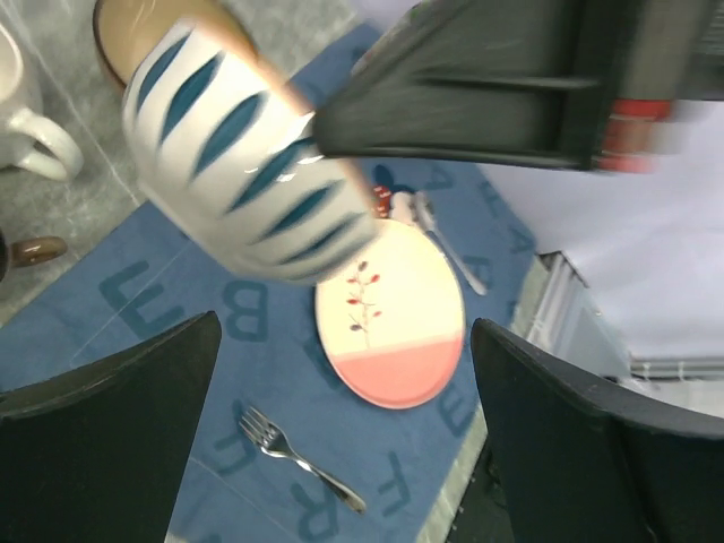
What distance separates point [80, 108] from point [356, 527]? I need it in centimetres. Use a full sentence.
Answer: The straight-line distance between point [80, 108] and point [356, 527] is 44.9 centimetres.
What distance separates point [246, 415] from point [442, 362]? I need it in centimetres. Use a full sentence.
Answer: The straight-line distance between point [246, 415] and point [442, 362] is 24.2 centimetres.
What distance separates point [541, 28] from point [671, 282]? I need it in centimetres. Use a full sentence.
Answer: The straight-line distance between point [541, 28] and point [671, 282] is 70.6 centimetres.
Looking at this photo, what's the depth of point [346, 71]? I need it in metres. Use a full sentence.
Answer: In this image, the depth of point [346, 71] is roughly 0.535 metres.
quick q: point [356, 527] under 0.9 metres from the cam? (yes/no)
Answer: yes
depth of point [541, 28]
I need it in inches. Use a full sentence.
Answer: The camera sees point [541, 28] at a depth of 5.0 inches.
